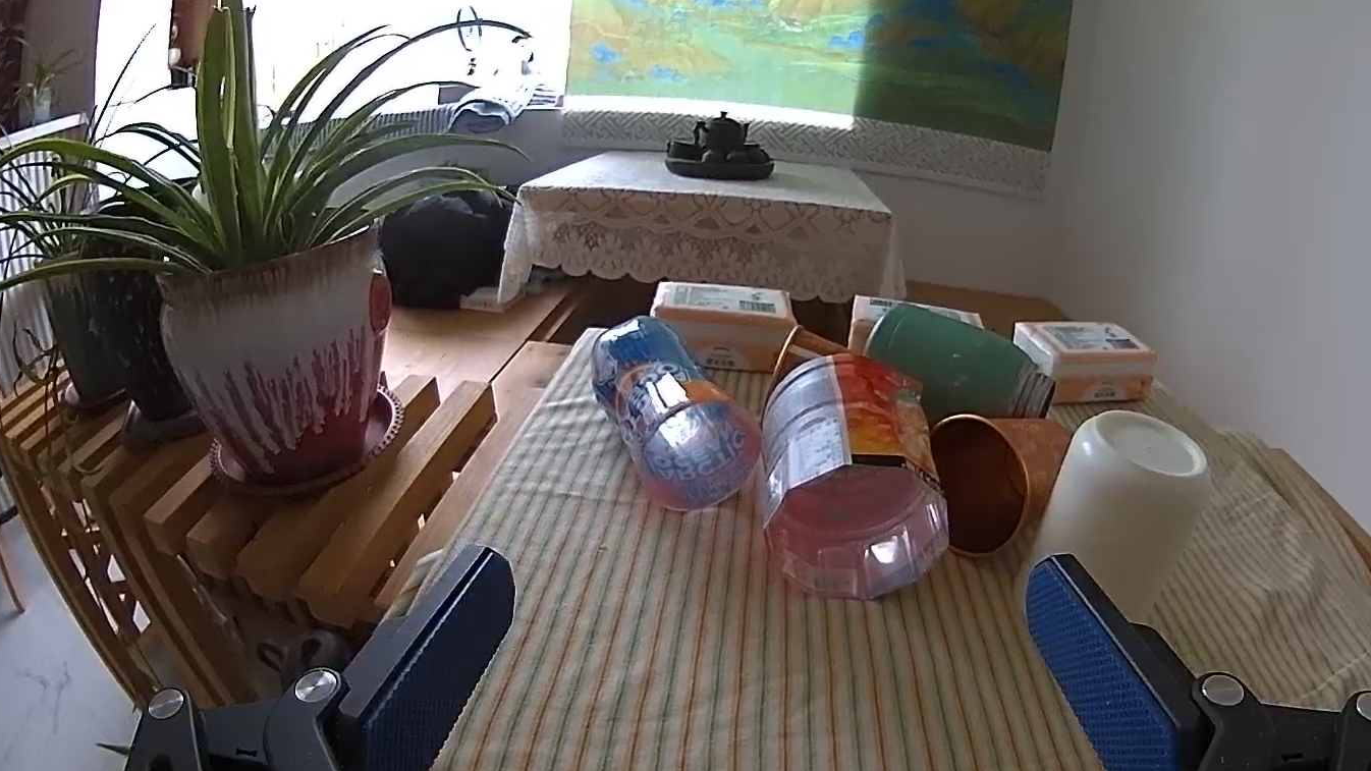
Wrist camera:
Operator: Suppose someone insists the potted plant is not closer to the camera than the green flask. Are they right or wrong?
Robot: wrong
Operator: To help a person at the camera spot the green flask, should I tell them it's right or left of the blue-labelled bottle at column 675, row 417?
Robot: right
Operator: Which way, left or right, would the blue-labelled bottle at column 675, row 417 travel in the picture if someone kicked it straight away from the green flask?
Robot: left
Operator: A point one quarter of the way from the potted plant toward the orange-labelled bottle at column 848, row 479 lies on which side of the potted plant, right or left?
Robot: right
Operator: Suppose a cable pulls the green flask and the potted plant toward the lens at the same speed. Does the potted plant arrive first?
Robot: yes
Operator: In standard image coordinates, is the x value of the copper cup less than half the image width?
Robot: no
